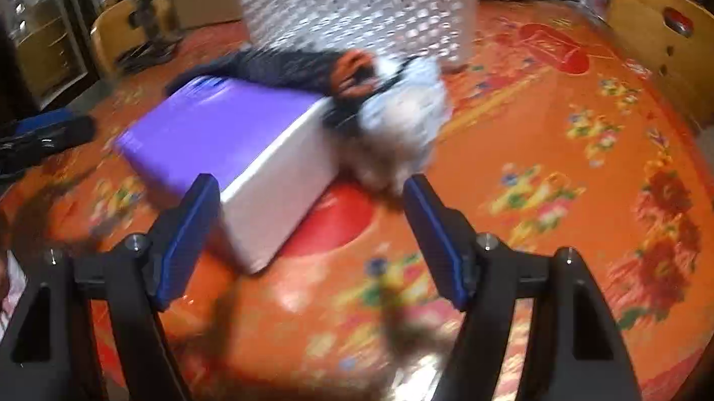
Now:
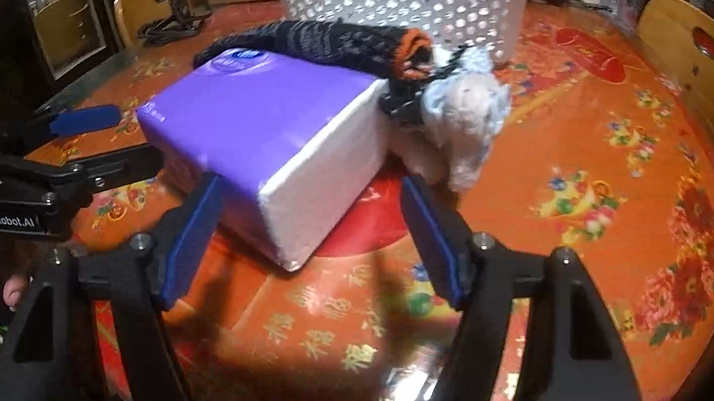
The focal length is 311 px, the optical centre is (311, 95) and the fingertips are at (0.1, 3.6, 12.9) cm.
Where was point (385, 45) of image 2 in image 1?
[326, 67]
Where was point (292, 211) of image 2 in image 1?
[250, 218]
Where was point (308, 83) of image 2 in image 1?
[261, 105]
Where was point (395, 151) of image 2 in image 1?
[345, 161]
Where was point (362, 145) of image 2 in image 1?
[311, 157]
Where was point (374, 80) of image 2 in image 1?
[319, 99]
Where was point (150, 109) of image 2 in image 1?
[130, 137]
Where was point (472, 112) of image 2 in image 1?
[407, 123]
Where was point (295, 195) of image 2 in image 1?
[251, 204]
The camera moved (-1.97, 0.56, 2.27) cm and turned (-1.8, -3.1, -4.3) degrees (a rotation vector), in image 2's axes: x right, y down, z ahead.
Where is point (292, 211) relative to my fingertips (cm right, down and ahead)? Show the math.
Same point in image 1: (250, 218)
Lens distortion: too large to triangulate
Estimated depth ≈ 11.9 cm
Right of the camera ≈ -0.8 cm
Down from the camera ≈ 4.6 cm
From the fingertips = (right, down, depth) - fingertips = (-0.8, 4.6, 11.9) - (0.1, 3.6, 12.9) = (-0.9, 1.0, -1.0) cm
Between the fingers? yes
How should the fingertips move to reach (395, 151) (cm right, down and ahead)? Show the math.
Same point in image 1: (345, 161)
Lens distortion: too large to triangulate
Estimated depth ≈ 18.6 cm
Right of the camera ≈ 5.3 cm
Down from the camera ≈ 3.5 cm
From the fingertips = (right, down, depth) - fingertips = (5.3, 3.5, 18.6) - (0.1, 3.6, 12.9) = (5.2, -0.1, 5.7) cm
Between the fingers? no
